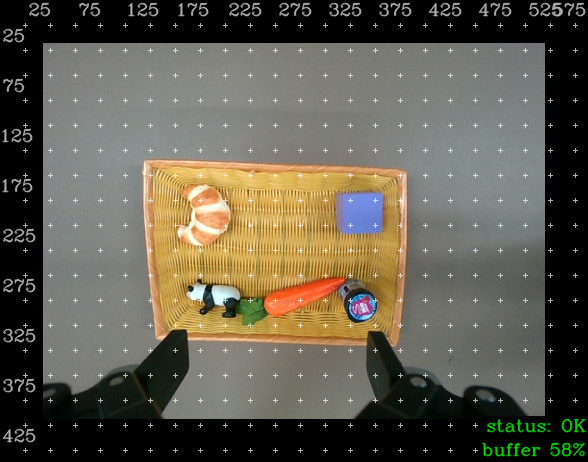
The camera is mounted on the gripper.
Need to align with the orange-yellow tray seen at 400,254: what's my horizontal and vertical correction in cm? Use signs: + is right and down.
17.0, -0.4
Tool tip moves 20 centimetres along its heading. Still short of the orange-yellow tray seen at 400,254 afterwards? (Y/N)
Y
